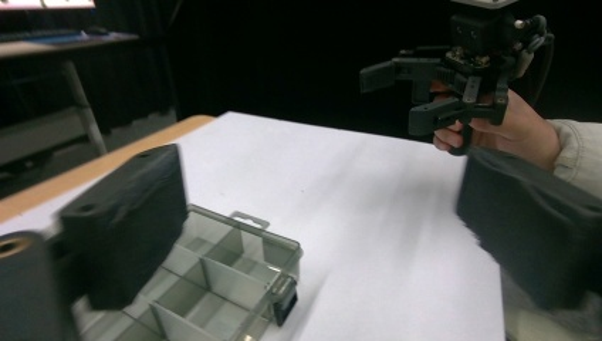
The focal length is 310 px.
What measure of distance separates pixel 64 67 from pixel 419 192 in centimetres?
177.1

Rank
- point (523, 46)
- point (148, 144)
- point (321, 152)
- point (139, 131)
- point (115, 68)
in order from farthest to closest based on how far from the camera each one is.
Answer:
point (139, 131)
point (115, 68)
point (148, 144)
point (321, 152)
point (523, 46)

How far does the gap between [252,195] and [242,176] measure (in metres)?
0.05

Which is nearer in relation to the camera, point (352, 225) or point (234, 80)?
point (352, 225)

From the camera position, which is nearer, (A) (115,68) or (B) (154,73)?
(A) (115,68)

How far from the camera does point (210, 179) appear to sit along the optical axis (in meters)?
0.42

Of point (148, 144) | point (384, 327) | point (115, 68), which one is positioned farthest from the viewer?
point (115, 68)

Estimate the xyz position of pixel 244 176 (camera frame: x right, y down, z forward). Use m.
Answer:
(-0.076, 0.010, 0.429)

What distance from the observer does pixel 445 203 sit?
1.208 ft

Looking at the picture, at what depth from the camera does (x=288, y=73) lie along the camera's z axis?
3.617ft

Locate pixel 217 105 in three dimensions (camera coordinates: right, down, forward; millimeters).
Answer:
(-375, -293, 1408)

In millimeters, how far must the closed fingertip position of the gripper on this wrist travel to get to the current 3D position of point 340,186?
294

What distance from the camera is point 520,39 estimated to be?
266 millimetres

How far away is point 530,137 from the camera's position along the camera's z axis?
0.29 meters

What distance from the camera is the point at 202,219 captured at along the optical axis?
29.7cm

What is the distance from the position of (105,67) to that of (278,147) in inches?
86.41

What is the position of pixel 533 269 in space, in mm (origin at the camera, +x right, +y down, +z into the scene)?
(52, 22, 68)

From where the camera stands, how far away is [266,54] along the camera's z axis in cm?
113.2

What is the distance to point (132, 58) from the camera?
89.81 inches

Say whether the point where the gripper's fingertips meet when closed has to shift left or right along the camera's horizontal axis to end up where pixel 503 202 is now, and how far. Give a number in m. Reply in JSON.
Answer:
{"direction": "right", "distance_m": 0.040}

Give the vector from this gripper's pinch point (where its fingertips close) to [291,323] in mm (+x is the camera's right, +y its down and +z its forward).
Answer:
(-17, 111, 124)

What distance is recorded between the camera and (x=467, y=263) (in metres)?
0.29

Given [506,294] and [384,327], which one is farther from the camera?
[506,294]

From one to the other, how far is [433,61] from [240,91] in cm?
107.8

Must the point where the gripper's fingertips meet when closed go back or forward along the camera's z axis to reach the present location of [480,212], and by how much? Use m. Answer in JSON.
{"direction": "back", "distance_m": 0.027}

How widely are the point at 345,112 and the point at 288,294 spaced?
0.84 meters

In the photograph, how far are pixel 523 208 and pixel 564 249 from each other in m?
0.01
